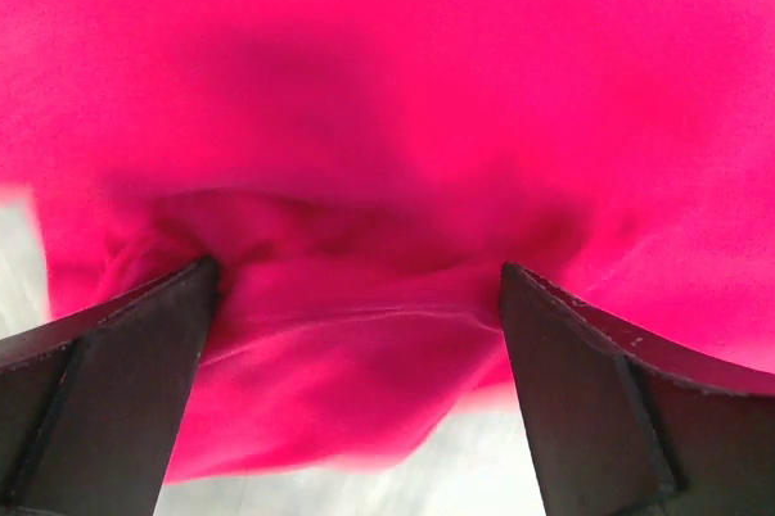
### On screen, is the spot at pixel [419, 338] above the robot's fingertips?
No.

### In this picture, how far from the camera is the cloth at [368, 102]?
Somewhere near 12.7 centimetres.

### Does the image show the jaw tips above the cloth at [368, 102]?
No.

